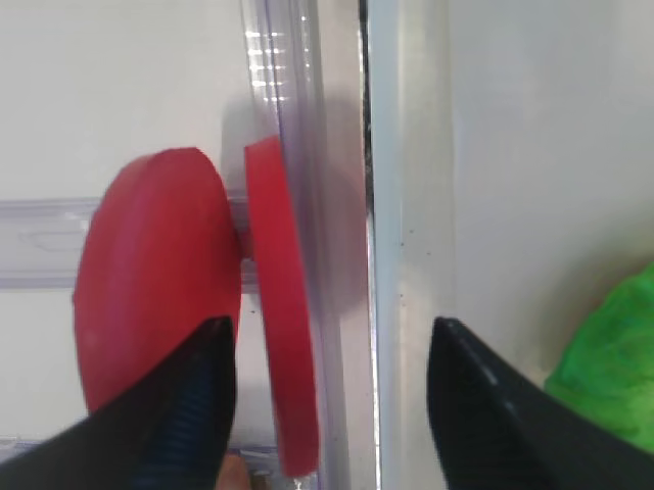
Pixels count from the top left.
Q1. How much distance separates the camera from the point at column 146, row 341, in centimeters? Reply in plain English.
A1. Relative to the camera, the point at column 146, row 341 sits at a depth of 10.0 centimeters.

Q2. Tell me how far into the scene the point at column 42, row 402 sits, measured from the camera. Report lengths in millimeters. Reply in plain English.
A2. The point at column 42, row 402 is at a depth of 214 millimeters.

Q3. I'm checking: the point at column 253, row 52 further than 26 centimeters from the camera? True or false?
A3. false

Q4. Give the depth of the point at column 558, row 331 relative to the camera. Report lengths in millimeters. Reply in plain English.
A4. Measured from the camera, the point at column 558, row 331 is 176 millimeters away.

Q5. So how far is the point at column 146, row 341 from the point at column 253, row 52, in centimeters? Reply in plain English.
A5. A straight line from the point at column 146, row 341 to the point at column 253, row 52 would be 9.1 centimeters long.

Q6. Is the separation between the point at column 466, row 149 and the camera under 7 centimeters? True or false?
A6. false

